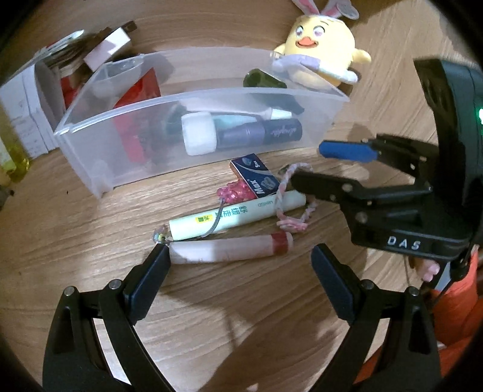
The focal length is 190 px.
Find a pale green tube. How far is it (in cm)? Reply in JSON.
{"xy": [235, 214], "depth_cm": 12.7}
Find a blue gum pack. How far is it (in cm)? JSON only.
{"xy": [255, 179], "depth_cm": 15.7}
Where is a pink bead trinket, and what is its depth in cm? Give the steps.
Location: (235, 193)
Opposite edges: (222, 199), (249, 187)
Size in pixels = sqrt((249 - 222)**2 + (199 - 187)**2) = 30 px
Physical size ~ 2.4 cm
Depth = focal length * physical size / size in pixels = 190 * 2.4 / 30 = 15.2 cm
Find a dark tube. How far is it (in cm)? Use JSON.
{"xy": [259, 137], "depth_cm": 16.3}
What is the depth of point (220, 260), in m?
0.11
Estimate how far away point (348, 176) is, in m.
0.19
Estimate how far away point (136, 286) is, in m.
0.07
